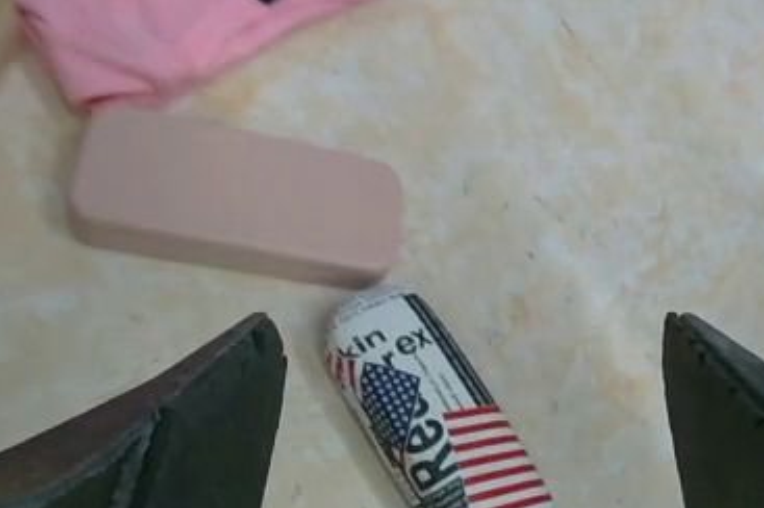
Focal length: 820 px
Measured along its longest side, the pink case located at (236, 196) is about 16.5 cm.
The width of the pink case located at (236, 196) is 7.2 cm.
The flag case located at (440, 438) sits 37.9 cm from the camera.
